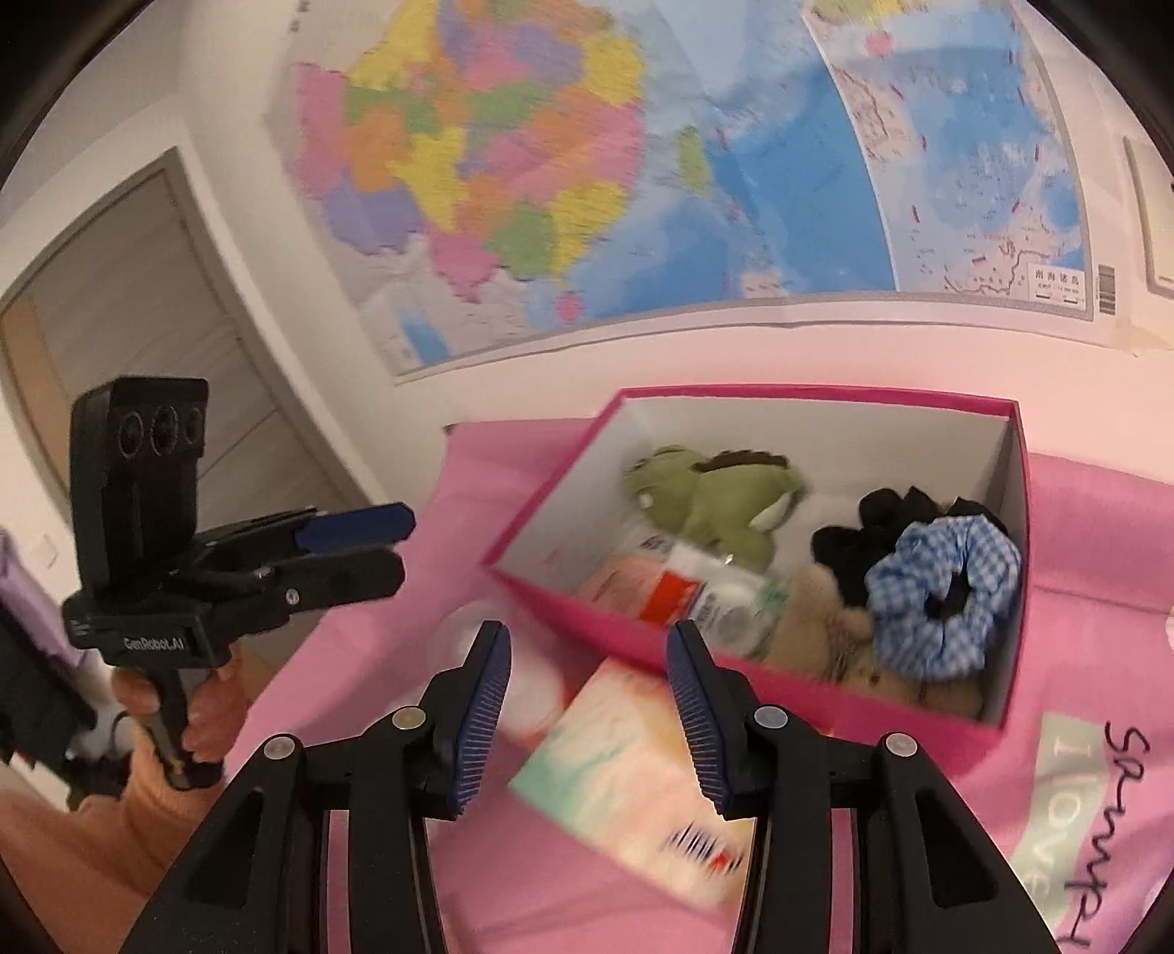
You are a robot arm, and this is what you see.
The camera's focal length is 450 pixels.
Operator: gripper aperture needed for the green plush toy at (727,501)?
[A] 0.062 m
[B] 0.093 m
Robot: A
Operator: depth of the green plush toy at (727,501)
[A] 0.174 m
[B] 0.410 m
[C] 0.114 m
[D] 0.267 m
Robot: D
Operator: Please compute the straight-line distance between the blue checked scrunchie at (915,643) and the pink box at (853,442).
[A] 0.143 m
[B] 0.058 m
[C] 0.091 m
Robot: A
